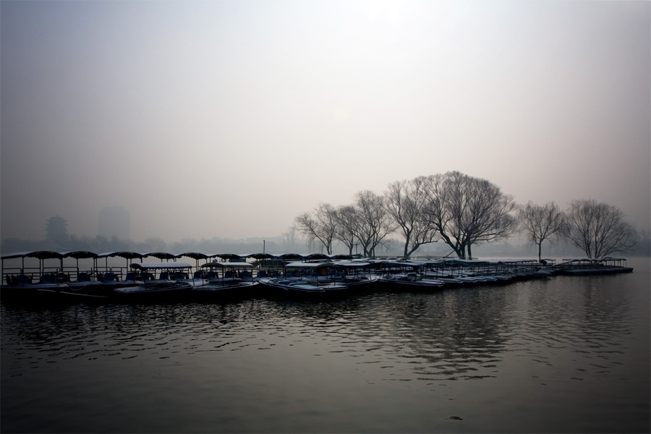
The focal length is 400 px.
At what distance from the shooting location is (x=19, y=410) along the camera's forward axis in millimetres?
12359

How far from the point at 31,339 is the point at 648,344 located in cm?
3173

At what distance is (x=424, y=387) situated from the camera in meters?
13.8

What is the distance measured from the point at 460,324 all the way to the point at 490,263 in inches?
1778

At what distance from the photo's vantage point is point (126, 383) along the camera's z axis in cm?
1448

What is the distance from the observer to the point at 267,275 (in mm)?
51281

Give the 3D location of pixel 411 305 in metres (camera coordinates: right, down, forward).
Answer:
(7.24, 7.42, 33.31)

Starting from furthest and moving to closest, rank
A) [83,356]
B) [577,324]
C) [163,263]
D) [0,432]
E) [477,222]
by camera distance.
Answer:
[477,222] → [163,263] → [577,324] → [83,356] → [0,432]

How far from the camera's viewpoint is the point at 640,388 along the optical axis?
13.8m

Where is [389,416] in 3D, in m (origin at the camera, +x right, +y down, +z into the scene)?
(1.87, 5.83, 11.64)

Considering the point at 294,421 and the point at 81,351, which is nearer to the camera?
the point at 294,421

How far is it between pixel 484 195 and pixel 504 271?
16.2 meters

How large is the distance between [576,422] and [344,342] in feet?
35.8

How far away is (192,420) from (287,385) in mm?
3697

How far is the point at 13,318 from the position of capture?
1076 inches

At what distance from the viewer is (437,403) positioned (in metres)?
12.4

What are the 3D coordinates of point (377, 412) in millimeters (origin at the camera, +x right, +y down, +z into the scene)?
(1565, 5838, 11875)

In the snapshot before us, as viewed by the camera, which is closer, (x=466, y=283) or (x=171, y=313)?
(x=171, y=313)

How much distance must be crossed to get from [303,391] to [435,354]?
712cm

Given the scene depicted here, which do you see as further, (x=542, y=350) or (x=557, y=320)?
(x=557, y=320)

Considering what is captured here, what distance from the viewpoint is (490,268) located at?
242 ft

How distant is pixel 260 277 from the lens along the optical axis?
162 feet

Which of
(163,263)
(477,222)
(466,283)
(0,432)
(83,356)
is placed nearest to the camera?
(0,432)
